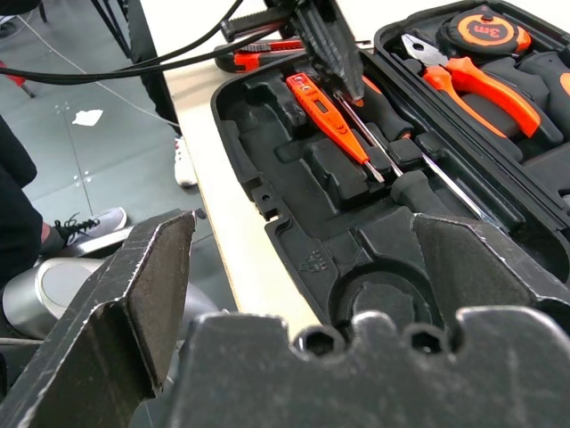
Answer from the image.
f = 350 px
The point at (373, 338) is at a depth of 5.0 centimeters.
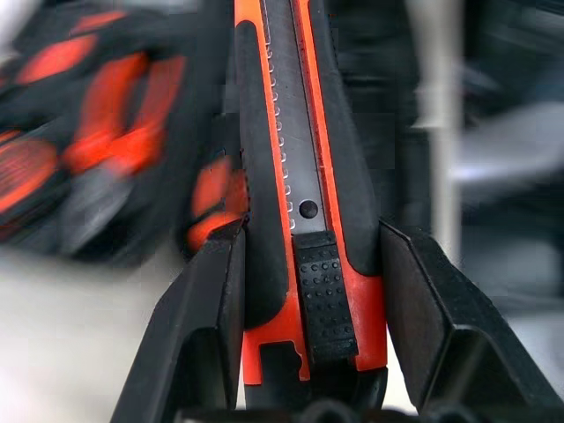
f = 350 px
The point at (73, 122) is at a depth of 20.6 centimeters.
